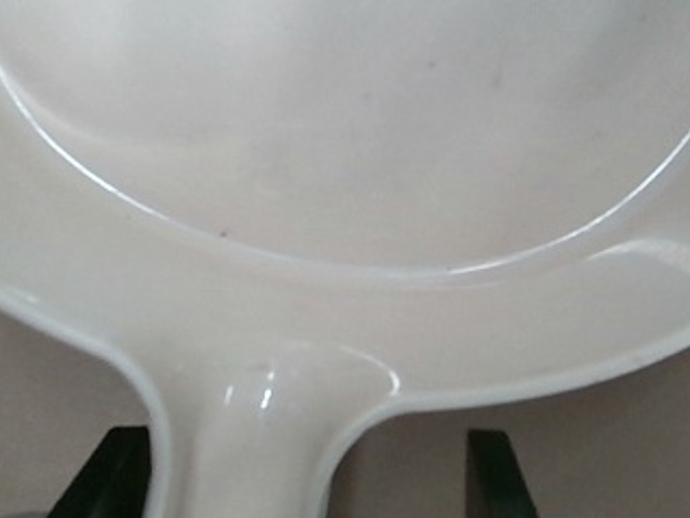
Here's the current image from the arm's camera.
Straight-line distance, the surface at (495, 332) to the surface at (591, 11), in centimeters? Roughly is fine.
8 cm.
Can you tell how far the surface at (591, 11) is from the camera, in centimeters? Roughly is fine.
18 cm.
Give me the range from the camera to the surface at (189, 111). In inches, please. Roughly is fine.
7 in.
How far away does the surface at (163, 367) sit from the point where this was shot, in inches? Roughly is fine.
6 in.
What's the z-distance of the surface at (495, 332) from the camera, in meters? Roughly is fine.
0.16 m.
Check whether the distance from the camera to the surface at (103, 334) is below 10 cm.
No.
